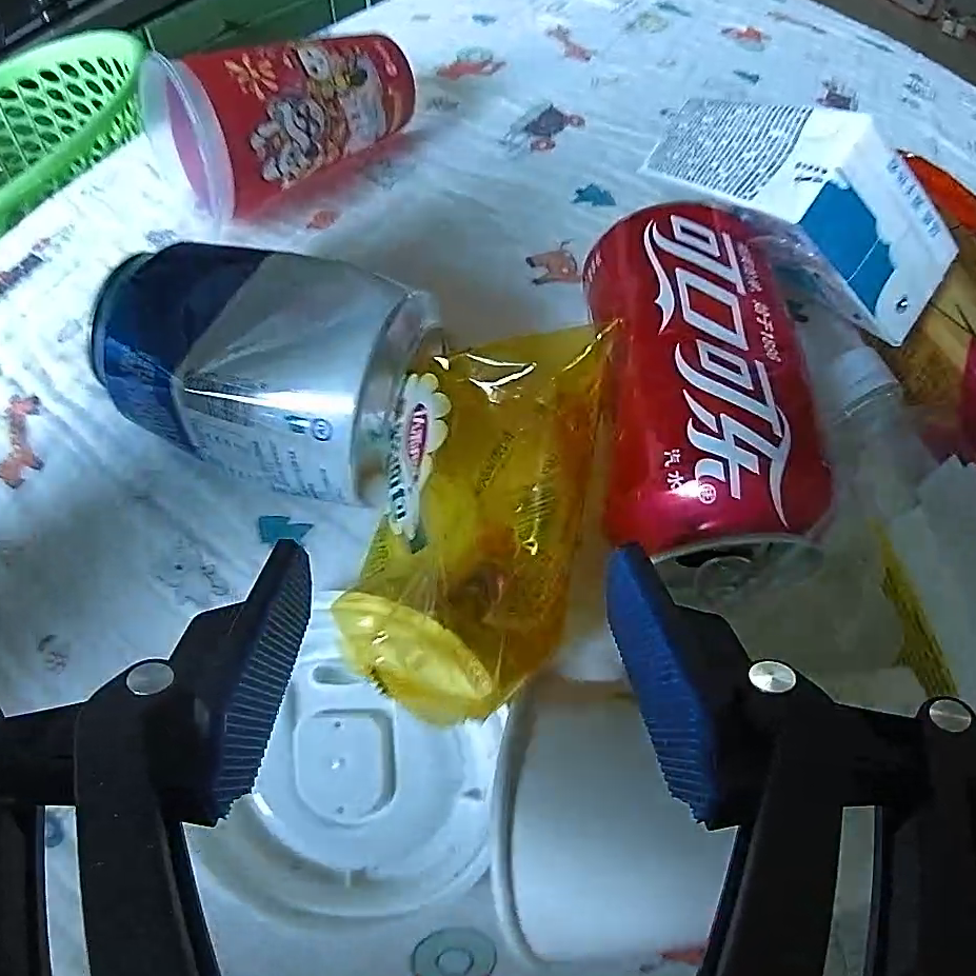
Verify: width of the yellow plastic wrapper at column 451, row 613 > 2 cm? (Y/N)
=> Y
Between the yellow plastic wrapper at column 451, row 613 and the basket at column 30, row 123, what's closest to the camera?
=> the yellow plastic wrapper
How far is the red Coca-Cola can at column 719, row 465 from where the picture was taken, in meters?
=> 0.138 m
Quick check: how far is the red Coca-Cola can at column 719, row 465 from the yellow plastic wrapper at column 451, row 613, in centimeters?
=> 6.8 cm
